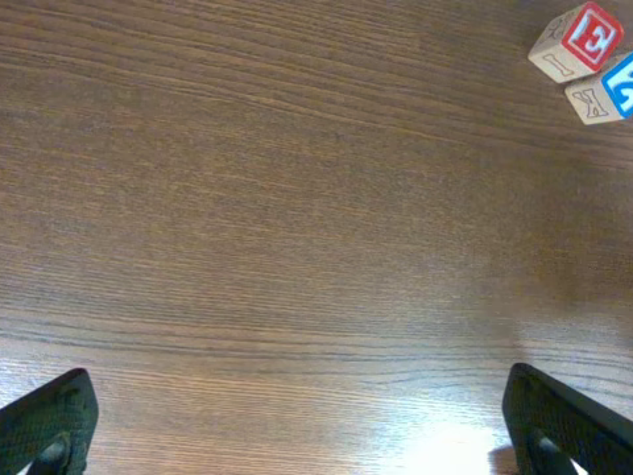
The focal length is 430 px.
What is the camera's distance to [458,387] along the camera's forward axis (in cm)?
30.6

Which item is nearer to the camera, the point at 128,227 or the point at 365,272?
the point at 128,227

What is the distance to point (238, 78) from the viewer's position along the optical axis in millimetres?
256

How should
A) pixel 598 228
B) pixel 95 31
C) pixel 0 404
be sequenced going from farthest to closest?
pixel 598 228, pixel 0 404, pixel 95 31

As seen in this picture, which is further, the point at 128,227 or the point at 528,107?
the point at 528,107

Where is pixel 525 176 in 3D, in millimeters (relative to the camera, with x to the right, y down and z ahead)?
(140, -41, 291)

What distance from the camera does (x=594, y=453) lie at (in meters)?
0.069

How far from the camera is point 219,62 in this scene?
0.254 metres

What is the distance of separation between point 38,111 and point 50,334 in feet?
0.445

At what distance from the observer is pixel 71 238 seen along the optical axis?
25.5cm

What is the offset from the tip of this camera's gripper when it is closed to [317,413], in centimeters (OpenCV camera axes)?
(0.4, 8.7, 19.9)

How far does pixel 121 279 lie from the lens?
10.33 inches

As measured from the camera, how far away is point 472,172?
11.22 inches

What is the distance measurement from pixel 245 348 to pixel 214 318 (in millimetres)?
29

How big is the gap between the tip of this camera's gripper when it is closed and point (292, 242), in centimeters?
18.2

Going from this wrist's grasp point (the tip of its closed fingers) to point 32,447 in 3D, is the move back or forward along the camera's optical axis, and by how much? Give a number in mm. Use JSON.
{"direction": "back", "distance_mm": 23}

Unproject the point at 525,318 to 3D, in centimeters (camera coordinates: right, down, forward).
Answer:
(14.8, 5.7, 30.6)

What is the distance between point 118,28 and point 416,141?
0.192 metres

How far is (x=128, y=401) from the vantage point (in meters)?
0.274

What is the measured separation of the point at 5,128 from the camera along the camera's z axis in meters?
0.242

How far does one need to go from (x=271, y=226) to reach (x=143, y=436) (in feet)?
0.536

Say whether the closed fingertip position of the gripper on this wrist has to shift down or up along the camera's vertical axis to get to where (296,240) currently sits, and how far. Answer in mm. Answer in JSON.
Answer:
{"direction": "up", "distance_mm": 32}

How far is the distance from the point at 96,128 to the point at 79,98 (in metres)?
0.019

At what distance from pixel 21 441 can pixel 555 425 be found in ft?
0.306

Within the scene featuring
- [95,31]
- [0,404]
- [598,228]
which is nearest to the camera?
[95,31]

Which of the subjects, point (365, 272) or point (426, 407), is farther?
point (426, 407)

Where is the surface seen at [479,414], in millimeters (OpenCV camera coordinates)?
(118, 129, 312)
